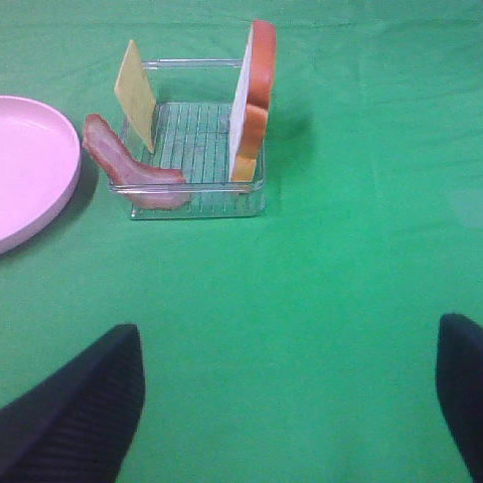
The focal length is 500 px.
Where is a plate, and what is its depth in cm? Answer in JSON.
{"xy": [21, 153], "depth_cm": 50.2}
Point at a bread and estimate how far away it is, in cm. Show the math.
Position in the image: (250, 110)
Edge pixels: (239, 181), (263, 21)
Size in pixels = √((263 − 239)² + (181 − 21)²) = 162 px
Real size ≈ 14.0 cm
Depth = focal length × real size / size in pixels = 500 × 14.0 / 162 = 43.2 cm
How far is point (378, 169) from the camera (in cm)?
50.8
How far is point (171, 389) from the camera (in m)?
0.362
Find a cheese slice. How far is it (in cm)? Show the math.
Position in the image: (134, 91)
Edge pixels: (123, 60), (153, 149)
Size in pixels = √((153 − 123)² + (149 − 60)²) = 94 px
Real size ≈ 9.0 cm
Depth = focal length × real size / size in pixels = 500 × 9.0 / 94 = 47.9 cm
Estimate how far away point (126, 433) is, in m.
0.107
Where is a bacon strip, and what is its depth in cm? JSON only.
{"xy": [102, 143], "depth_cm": 41.9}
